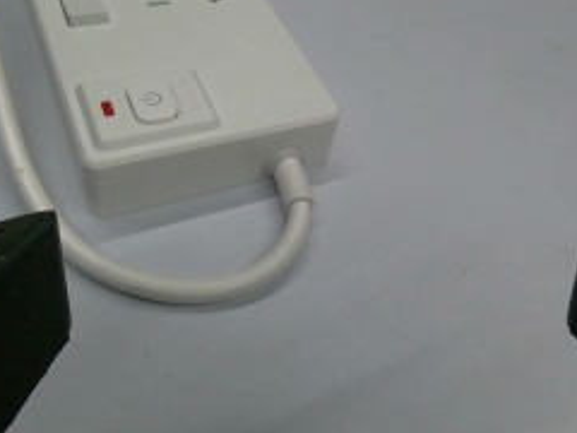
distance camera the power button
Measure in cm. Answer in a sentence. The power button has a depth from the camera of 16.0cm.
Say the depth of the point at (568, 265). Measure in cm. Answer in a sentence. The z-distance from the camera to the point at (568, 265) is 18.9cm.
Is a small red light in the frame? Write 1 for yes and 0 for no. 1
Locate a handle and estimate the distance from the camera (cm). This photo doesn't show any handle.
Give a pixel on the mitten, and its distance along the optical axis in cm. I don't see any mitten in this image.
